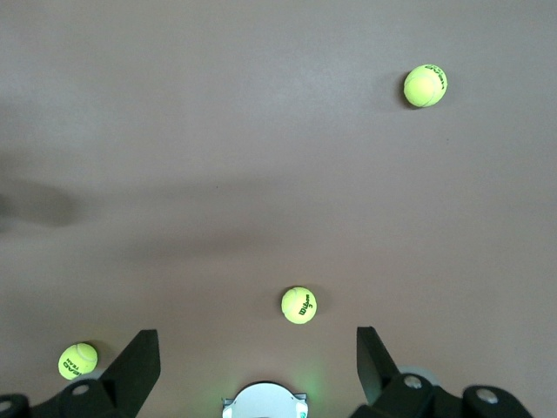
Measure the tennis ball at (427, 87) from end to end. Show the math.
True span ≈ 6.5 cm
Opposite edges: (411, 71), (439, 99)
Span in the image = √((439 − 411)² + (99 − 71)²) = 40 px
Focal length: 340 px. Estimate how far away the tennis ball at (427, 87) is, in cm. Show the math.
Depth = focal length × true span / span in the image = 340 × 6.5 / 40 = 55.2 cm
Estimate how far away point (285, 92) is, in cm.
58.3
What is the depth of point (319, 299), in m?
0.69
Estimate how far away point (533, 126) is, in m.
0.60
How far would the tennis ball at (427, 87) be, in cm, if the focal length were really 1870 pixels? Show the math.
Depth = focal length × true span / span in the image = 1870 × 6.5 / 40 = 303.9 cm
